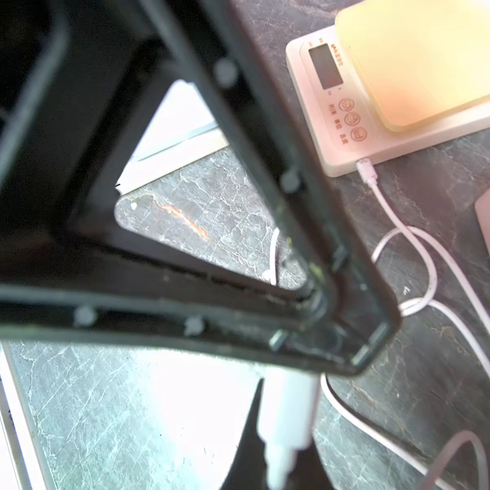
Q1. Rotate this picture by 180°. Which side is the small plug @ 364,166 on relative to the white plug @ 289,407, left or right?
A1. left

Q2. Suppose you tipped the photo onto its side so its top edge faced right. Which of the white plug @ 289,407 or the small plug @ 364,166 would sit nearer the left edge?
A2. the white plug

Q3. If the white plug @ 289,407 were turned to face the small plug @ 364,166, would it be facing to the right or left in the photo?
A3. right

